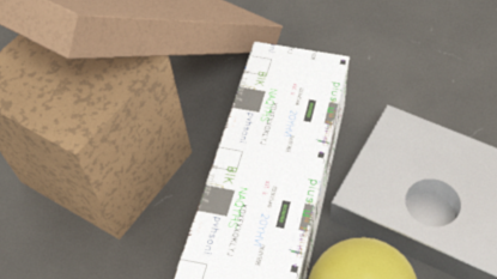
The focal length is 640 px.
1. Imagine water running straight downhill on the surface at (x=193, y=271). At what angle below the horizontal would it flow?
roughly 0°
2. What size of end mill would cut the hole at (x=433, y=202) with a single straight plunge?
roughly 0.03 metres
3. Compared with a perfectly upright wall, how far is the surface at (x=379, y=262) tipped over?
roughly 74°
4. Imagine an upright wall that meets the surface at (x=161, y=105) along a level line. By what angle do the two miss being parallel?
roughly 0°
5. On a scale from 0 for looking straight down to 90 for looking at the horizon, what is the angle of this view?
roughly 36°
